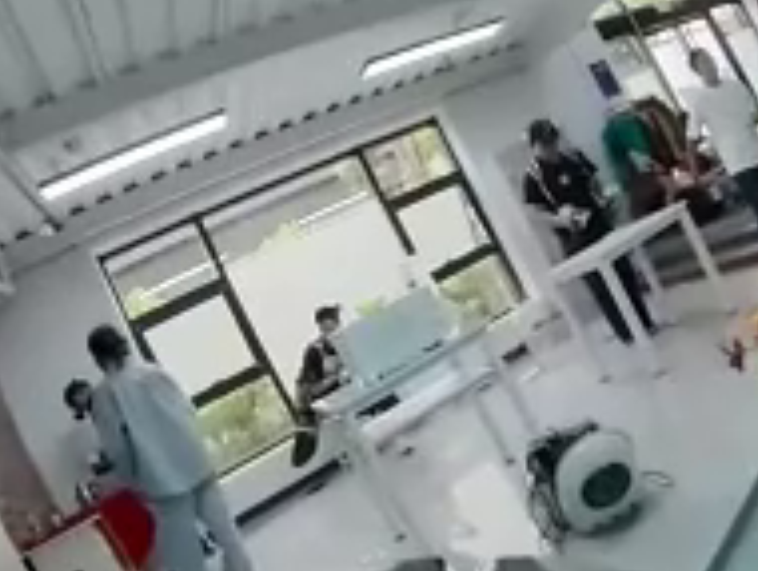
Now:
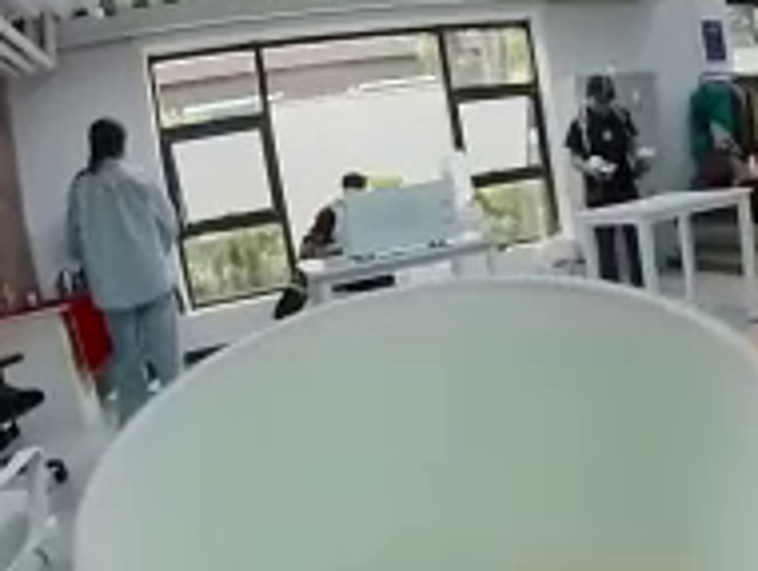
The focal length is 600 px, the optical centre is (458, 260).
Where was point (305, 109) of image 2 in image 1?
[257, 262]
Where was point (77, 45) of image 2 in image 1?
[29, 265]
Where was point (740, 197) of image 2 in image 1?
[678, 211]
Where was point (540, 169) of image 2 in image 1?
[490, 246]
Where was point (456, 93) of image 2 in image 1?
[391, 203]
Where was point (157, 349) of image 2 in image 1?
[215, 522]
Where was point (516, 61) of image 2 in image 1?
[432, 157]
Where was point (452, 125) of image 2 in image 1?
[397, 233]
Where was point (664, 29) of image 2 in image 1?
[558, 84]
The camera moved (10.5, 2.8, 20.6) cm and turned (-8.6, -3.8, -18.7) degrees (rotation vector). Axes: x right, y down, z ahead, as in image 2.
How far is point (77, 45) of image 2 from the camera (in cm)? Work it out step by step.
Same point in image 1: (29, 265)
Lens distortion: too large to triangulate
Estimated depth ~ 411.5 cm
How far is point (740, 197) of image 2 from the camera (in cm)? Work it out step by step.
Same point in image 1: (678, 211)
Lens distortion: too large to triangulate
Estimated depth ~ 305.1 cm
